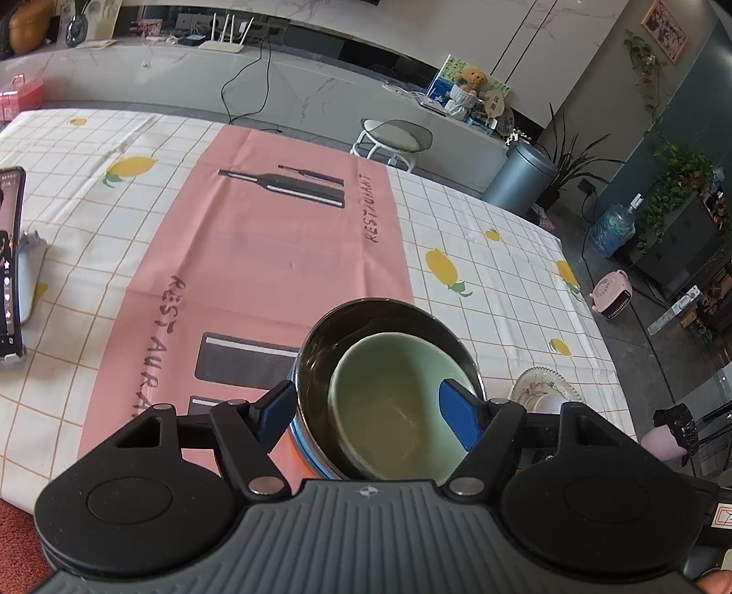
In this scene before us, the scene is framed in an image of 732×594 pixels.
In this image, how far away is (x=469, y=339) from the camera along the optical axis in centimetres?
36.6

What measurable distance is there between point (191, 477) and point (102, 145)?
1.657 ft

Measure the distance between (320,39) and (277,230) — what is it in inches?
58.22

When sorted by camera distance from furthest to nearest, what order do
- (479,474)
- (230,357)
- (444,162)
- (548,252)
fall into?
(444,162) > (548,252) > (230,357) > (479,474)

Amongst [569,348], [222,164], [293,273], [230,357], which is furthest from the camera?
[569,348]

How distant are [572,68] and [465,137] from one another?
842 mm

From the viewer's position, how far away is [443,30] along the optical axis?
118.9 centimetres

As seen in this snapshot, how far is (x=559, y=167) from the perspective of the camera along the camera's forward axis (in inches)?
61.51

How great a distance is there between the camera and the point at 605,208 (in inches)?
78.07

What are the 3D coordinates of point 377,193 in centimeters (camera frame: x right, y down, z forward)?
(1.5, -16.4, 48.1)

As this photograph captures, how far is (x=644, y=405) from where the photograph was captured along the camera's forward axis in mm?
1166

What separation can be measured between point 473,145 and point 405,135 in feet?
1.559

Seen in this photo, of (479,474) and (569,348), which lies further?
(569,348)

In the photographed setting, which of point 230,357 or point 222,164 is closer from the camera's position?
point 230,357

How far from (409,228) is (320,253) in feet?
0.499

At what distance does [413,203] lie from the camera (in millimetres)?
506

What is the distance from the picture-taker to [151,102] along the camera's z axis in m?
1.129

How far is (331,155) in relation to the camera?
0.507 metres

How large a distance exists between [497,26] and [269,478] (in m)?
1.879

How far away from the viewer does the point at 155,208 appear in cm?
30.5

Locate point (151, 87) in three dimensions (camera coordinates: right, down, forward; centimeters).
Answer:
(-97.5, -99.1, 107.3)

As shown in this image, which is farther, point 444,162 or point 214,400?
point 444,162

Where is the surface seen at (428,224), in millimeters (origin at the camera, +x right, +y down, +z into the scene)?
(89, -118, 481)
